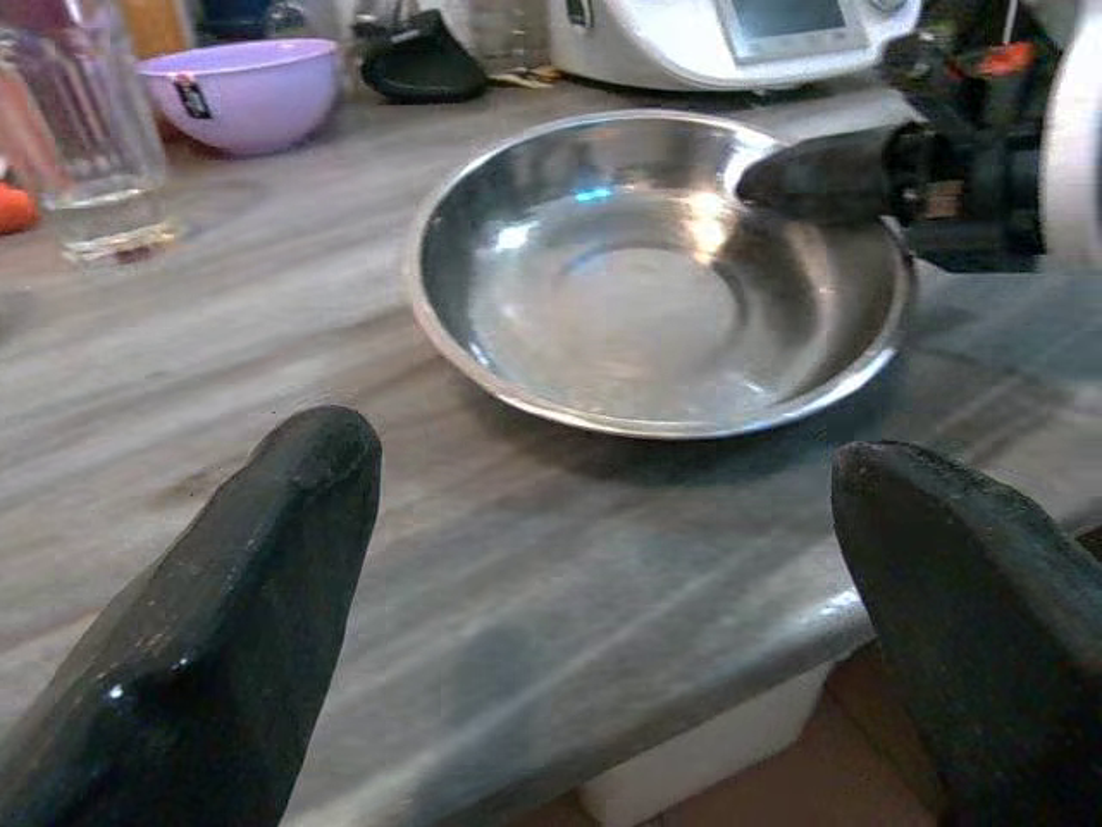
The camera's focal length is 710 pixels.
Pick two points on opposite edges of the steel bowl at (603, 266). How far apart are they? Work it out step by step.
True size ≈ 15.0 cm
Edge pixels: (413, 241), (906, 307)
Size in the image = √((906 − 413)² + (307 − 241)²) = 497 px
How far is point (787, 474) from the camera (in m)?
0.179
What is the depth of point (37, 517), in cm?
18.9
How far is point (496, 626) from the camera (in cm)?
15.0
